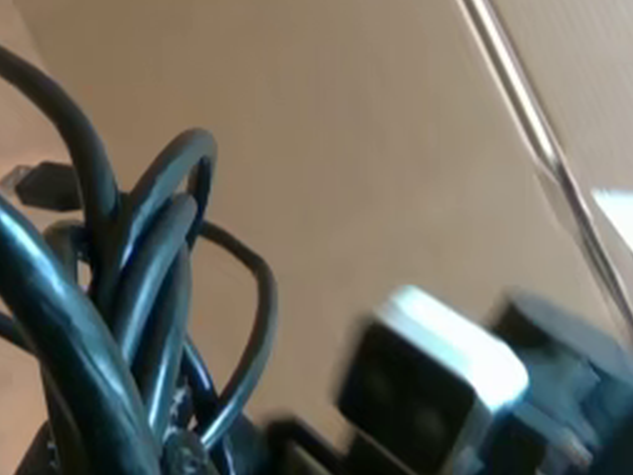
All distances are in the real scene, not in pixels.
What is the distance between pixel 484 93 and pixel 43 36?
47.5 centimetres

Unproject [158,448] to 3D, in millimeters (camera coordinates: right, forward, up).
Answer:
(-17, 86, -22)

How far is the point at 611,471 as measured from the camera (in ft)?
1.04

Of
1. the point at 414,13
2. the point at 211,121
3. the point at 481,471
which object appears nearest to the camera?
the point at 481,471

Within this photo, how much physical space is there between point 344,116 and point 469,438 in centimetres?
63.7

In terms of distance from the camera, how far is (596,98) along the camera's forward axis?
0.82 meters

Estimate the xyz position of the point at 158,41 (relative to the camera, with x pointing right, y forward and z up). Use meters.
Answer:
(-0.170, 0.857, 0.213)

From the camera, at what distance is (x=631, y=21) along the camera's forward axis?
2.603 feet

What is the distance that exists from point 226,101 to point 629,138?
0.38 m

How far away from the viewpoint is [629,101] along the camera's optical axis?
813 mm

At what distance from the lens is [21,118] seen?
0.78 metres

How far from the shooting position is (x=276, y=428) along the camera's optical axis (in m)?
0.29

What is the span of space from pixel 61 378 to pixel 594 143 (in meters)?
0.81

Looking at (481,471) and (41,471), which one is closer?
(41,471)

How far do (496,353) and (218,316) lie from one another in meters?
0.67

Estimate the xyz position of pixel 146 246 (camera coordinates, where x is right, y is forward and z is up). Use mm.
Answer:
(-23, 106, -1)

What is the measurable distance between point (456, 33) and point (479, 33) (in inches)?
0.79

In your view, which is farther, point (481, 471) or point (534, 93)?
point (534, 93)

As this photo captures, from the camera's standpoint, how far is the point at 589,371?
30.8cm

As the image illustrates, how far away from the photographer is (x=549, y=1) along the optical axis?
0.80 meters

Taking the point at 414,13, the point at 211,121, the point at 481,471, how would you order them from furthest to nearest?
the point at 211,121
the point at 414,13
the point at 481,471

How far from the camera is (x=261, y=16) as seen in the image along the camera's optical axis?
2.738 feet

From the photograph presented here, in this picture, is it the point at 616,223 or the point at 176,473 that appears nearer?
the point at 176,473
